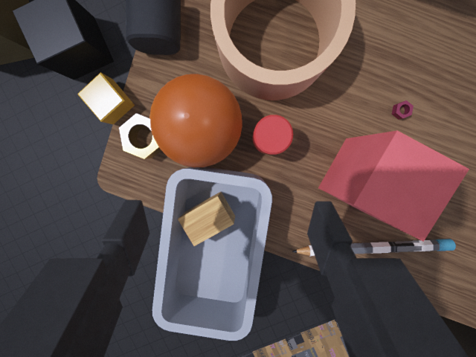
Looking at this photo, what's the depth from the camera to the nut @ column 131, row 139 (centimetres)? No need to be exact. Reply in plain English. It's about 21 cm away.
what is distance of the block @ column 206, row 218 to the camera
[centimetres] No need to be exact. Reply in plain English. Depth: 19 cm.
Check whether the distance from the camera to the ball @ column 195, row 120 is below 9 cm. No
